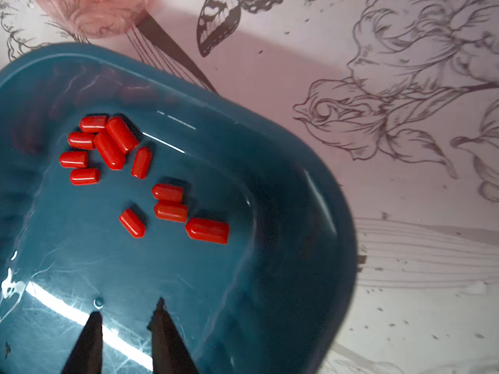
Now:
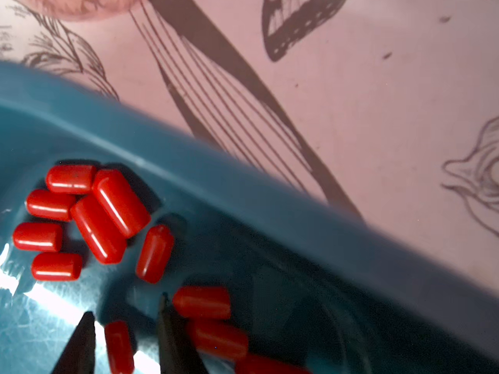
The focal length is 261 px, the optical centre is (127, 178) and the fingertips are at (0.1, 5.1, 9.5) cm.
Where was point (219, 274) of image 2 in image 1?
[177, 175]
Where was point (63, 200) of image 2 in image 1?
[89, 136]
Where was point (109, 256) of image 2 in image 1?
[115, 164]
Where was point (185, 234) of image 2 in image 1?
[157, 153]
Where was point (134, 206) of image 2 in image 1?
[129, 136]
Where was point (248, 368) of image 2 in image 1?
[192, 224]
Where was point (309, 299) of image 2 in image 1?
[230, 186]
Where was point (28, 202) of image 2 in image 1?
[69, 139]
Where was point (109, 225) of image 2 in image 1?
[115, 147]
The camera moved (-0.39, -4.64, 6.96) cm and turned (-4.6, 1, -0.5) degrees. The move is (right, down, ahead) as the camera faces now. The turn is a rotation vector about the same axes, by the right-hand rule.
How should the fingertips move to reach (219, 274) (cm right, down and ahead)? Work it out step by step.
Same point in image 1: (177, 175)
Lens distortion: small
Without the rotation = (177, 175) rotated by (4.6, -1, 0.5) degrees = (173, 154)
Shift in y = 154 - 274 = -120 px
Pixels from centre = 154 - 178 = -24 px
Depth = (focal length · move down - pixels from centre · move ahead) / shift = (261 · (-4.64) - (-24) · 6.96) / (-120) = (-1211.04 - (-167.04)) / (-120) = -1044 / (-120) = 8.7 cm
Right of the camera ≈ 3.1 cm
Down from the camera ≈ 3.0 cm
Offset = (right, down, depth) - fingertips = (3.1, 3.0, 8.7) - (0.1, 5.1, 9.5) = (3.0, -2.1, -0.8) cm
If I closed now, would that point be between the fingertips? no
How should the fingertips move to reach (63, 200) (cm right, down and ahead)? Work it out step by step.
Same point in image 1: (89, 136)
Lens distortion: small
Without the rotation = (89, 136) rotated by (4.6, -1, 0.5) degrees = (84, 114)
Shift in y = 114 - 200 = -86 px
Pixels from centre = 114 - 178 = -64 px
Depth = (focal length · move down - pixels from centre · move ahead) / shift = (261 · (-4.64) - (-64) · 6.96) / (-86) = (-1211.04 - (-445.44)) / (-86) = -765.6 / (-86) = 8.9 cm
Right of the camera = (x - centre x) · depth / focal length = (63 - 127) · 8.9 / 261 = -2.2 cm
Down from the camera = (y - centre y) · depth / focal length = (200 - 178) · 8.9 / 261 = 0.8 cm
Offset = (right, down, depth) - fingertips = (-2.2, 0.8, 8.9) - (0.1, 5.1, 9.5) = (-2.3, -4.3, -0.6) cm
If I closed now, would that point be between the fingertips? no
